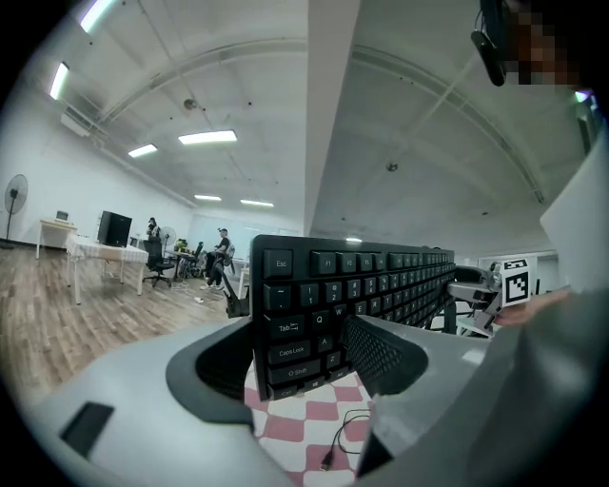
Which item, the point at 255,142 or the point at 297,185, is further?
the point at 297,185

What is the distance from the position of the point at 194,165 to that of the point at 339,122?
489.6 cm

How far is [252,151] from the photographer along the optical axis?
336.0cm

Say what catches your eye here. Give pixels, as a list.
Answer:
- keyboard [370,282]

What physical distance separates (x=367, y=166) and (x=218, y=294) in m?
4.645

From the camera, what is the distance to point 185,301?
2.115 meters

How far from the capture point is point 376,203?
13.967 feet

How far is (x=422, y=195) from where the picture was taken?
327.1 centimetres

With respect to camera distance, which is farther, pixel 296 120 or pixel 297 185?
pixel 297 185

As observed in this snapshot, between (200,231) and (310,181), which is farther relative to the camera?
(200,231)

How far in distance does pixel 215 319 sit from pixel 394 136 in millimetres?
4370

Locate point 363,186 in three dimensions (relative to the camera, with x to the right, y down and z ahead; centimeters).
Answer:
(164.3, -159.3, 368.6)

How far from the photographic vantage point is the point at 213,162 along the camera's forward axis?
387.8 cm

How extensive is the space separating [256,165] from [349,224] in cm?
412.2

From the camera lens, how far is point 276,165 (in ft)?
12.869

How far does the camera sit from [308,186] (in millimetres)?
1964

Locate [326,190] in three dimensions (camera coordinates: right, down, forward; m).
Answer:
(0.670, -1.621, 4.184)

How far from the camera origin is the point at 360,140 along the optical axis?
2.326 m
